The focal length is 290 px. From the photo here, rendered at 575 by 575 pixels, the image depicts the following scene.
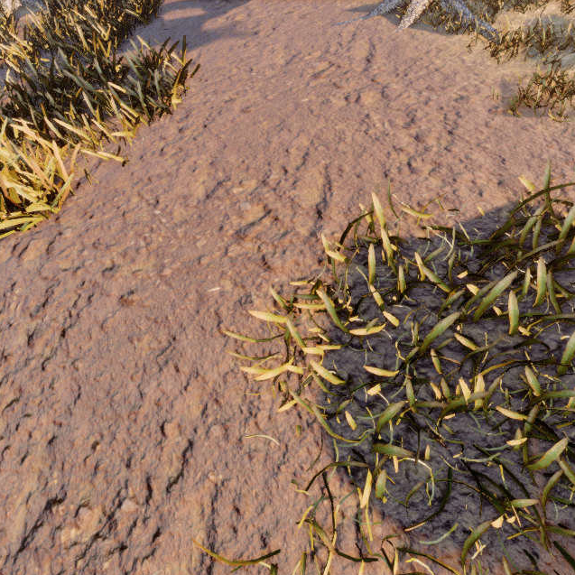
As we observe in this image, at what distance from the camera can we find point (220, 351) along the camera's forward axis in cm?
366

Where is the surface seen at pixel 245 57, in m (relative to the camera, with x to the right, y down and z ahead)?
(-1.19, -6.46, 8.12)

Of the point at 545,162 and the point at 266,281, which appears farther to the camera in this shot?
the point at 545,162

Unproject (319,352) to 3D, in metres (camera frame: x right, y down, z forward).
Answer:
(0.34, 0.70, 3.09)

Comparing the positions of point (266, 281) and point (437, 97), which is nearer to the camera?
point (266, 281)

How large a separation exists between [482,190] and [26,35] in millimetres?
16436

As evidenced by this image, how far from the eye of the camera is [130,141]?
20.8ft

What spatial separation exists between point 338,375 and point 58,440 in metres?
3.54

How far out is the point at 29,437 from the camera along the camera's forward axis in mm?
3673

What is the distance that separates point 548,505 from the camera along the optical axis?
2546mm

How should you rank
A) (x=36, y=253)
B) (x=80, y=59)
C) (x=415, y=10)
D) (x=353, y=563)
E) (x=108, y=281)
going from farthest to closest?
(x=80, y=59), (x=415, y=10), (x=36, y=253), (x=108, y=281), (x=353, y=563)

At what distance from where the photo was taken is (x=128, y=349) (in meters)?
3.89

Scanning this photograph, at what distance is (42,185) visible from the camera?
17.3 feet

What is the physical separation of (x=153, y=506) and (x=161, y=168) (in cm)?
562

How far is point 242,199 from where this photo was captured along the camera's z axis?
5.06 m

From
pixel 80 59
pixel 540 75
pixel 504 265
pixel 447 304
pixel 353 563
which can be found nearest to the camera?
pixel 353 563

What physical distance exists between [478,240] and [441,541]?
131 inches

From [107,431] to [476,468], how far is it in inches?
158

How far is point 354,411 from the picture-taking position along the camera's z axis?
3.12 metres

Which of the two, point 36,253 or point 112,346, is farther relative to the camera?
point 36,253

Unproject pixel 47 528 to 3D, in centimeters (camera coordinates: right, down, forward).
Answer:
(-262, 263, 314)

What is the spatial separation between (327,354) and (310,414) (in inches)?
27.8

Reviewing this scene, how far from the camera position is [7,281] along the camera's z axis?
4911 mm
